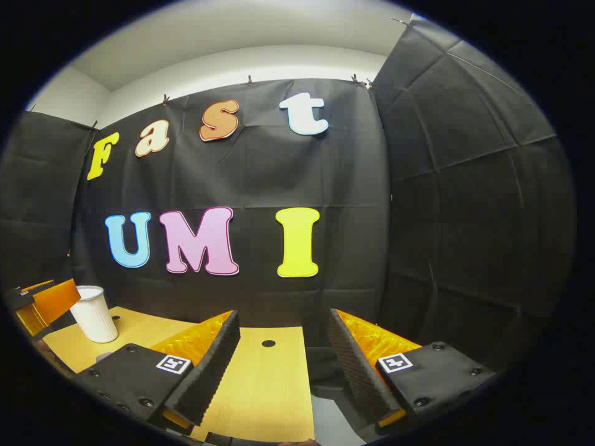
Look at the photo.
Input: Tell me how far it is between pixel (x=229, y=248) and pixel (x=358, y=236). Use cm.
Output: 61.6
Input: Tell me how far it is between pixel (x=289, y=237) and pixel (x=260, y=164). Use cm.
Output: 44.7
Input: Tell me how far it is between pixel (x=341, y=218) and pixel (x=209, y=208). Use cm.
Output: 65.1
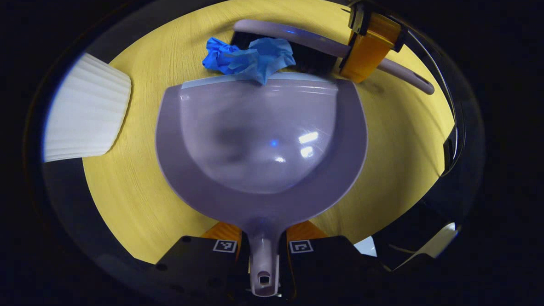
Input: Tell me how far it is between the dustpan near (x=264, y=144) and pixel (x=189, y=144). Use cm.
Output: 7.1
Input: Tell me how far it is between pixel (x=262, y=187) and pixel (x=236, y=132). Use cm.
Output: 6.1
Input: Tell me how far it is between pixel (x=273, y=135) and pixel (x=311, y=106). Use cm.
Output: 4.7
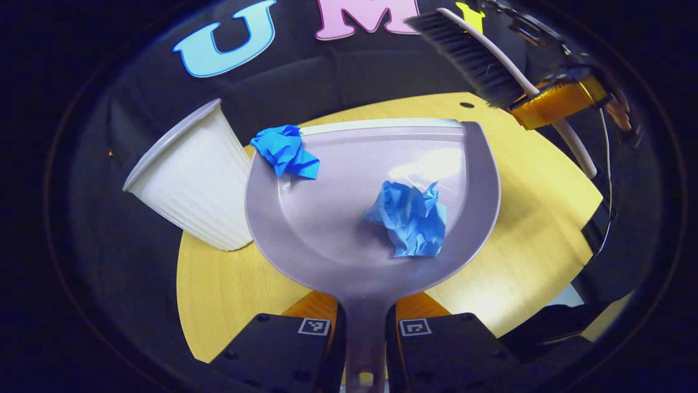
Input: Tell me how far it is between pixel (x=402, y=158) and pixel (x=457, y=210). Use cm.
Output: 6.2
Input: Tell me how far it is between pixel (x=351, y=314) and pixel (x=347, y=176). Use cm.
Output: 11.1
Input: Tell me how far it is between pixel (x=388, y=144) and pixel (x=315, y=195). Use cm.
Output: 7.4
